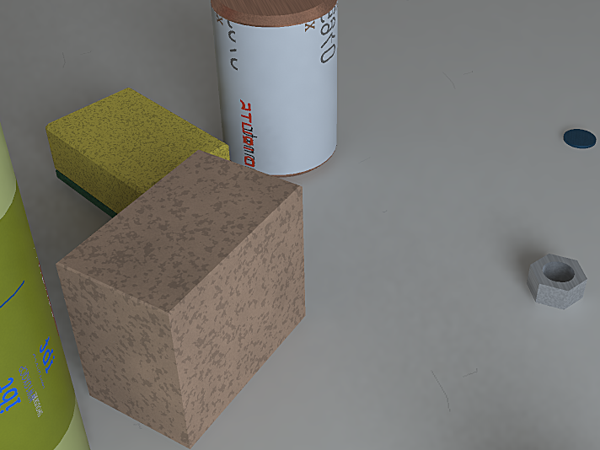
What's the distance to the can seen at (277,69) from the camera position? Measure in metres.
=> 0.502
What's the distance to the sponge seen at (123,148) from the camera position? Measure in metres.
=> 0.513
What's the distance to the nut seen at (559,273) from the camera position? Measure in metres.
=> 0.472
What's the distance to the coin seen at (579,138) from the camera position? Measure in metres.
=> 0.579
